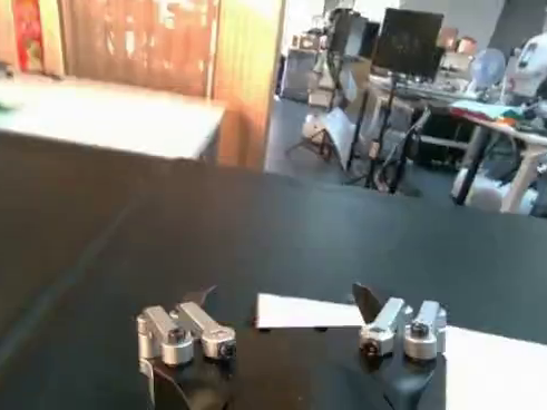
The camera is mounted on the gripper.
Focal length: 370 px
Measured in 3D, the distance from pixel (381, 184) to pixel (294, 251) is 2.40 m.
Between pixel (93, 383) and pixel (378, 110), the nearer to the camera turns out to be pixel (93, 383).
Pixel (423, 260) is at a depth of 0.45 m.
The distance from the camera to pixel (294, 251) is 0.42 m.
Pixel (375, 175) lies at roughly 2.85 m from the camera.
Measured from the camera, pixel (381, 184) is 2.69 m away.
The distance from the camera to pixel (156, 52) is 1.25 m.
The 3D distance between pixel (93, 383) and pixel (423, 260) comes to 0.37 m.
